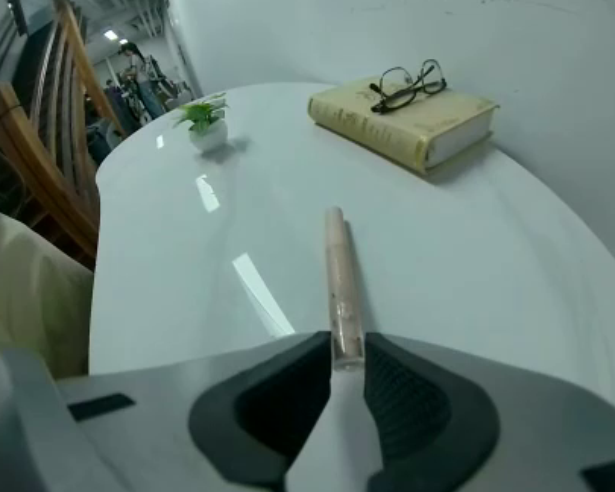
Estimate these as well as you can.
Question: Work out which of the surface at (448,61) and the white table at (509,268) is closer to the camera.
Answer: white table at (509,268)

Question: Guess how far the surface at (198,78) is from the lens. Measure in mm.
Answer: 2226

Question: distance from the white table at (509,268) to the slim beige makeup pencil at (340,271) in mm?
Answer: 124

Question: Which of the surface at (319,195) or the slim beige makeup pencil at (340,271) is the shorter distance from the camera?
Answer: slim beige makeup pencil at (340,271)

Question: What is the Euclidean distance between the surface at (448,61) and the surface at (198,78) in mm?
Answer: 3034

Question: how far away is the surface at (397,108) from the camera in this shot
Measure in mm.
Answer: 219

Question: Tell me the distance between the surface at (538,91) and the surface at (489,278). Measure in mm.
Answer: 243

